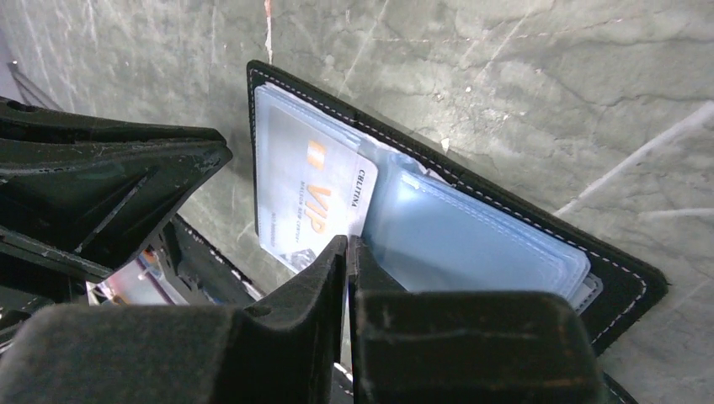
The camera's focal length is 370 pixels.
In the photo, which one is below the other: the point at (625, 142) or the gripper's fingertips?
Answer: The gripper's fingertips.
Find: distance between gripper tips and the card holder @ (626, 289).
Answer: 9.2 cm.
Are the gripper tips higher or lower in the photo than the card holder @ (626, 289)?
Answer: Higher.
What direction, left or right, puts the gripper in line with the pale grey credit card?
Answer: Left.
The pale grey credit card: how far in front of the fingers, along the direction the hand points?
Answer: 2.2 cm.
